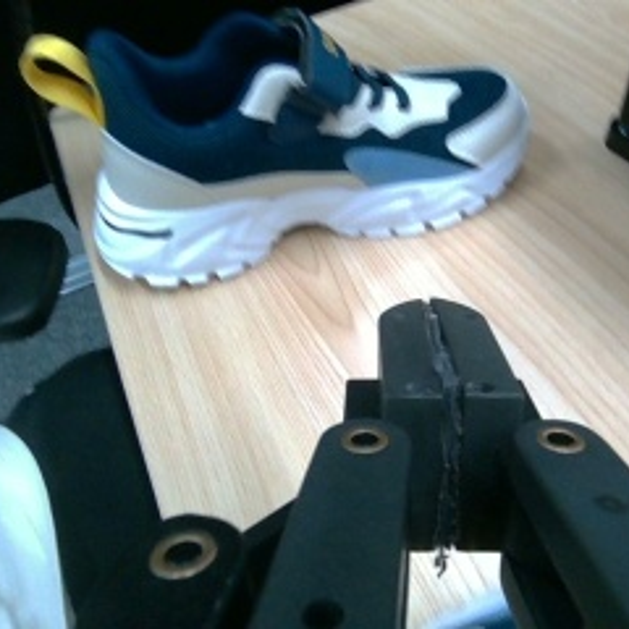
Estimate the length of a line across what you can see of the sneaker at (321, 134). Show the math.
Real size ≈ 20.0 cm
Opposite edges: (102, 164), (525, 108)
Size in the image = √((525 − 102)² + (164 − 108)²) = 427 px
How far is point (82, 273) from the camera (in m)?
1.18
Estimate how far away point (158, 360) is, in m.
0.26
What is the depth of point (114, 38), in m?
0.23
